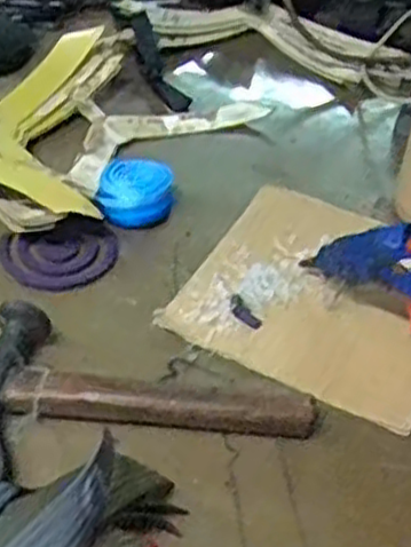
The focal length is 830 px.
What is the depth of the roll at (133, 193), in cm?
58.0
